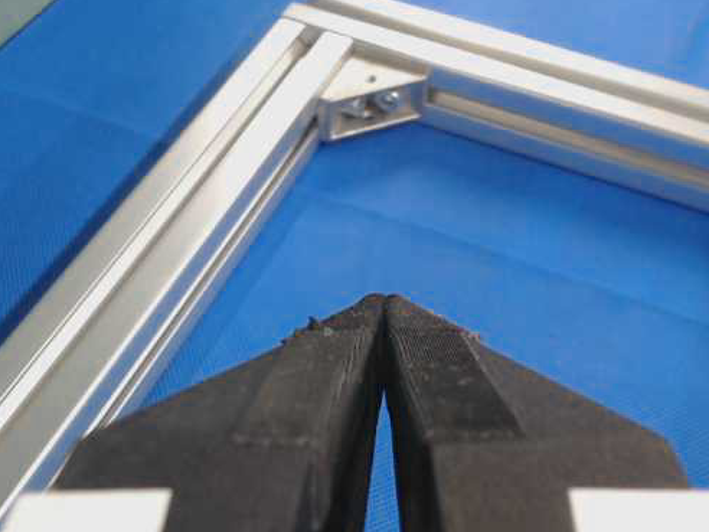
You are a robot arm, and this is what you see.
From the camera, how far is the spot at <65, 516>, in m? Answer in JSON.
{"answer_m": 0.069}
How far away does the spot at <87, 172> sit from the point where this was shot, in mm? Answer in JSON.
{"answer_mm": 309}
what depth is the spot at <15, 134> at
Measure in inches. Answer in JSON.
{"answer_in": 12.6}
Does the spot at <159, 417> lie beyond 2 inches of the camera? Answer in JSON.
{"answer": true}
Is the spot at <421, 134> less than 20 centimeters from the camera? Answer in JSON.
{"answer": false}
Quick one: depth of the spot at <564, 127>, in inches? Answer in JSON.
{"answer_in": 12.2}
